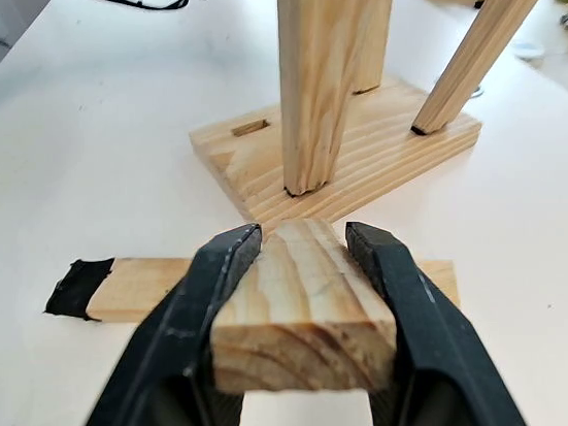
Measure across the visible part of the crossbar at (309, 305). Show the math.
Actual size ~ 3.3 cm
Opposite edges: (222, 306), (386, 305)
Size in pixels = sqrt((386 - 222)**2 + (306 - 305)**2) = 164 px
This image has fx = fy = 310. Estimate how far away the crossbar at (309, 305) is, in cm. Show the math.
Distance from the camera = focal length * actual size / size in pixels = 310 * 3.3 / 164 = 6.2 cm
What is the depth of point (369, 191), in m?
0.237
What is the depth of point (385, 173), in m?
0.240
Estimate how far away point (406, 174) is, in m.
0.257
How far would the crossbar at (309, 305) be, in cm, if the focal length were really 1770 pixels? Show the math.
Distance from the camera = focal length * actual size / size in pixels = 1770 * 3.3 / 164 = 35.6 cm
